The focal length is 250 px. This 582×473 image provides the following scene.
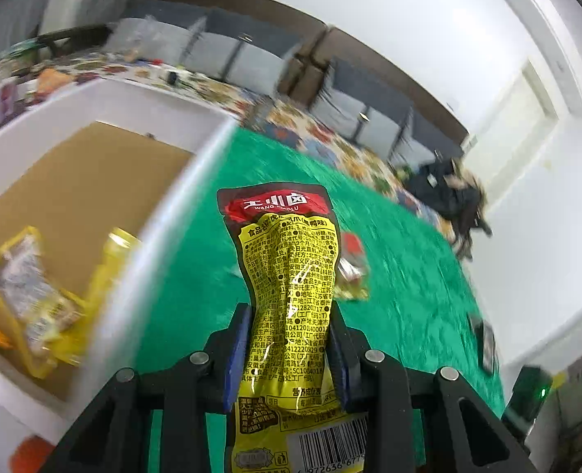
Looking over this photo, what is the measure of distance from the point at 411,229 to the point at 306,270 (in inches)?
28.08

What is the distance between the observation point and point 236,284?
12.20 inches

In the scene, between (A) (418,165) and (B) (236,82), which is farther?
(A) (418,165)

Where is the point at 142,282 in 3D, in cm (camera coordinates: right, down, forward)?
(-11.2, 3.4, 16.6)

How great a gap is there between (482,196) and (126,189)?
68.63 inches

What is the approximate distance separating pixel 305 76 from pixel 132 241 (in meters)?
1.400

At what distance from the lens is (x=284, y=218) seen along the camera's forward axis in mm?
112

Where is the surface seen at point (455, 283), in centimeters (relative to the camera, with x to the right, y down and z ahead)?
(50.5, 13.8, 64.7)

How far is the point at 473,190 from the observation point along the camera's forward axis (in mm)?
1257

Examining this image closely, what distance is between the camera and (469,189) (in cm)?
126.5

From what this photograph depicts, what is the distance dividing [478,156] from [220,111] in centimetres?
227.3

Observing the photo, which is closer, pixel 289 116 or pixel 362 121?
pixel 289 116

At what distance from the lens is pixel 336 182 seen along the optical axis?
660 mm

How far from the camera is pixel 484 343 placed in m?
0.484

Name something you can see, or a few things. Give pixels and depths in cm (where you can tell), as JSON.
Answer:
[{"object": "green cloth", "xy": [405, 270], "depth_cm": 53.2}, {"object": "yellow-edged clear packet", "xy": [32, 291]}, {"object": "yellow pouch", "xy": [286, 291], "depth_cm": 10.0}, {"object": "box", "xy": [184, 193], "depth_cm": 22.7}]

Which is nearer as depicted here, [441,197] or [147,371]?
[147,371]

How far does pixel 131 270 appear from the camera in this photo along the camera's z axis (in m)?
0.152

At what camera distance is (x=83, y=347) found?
15.1 centimetres
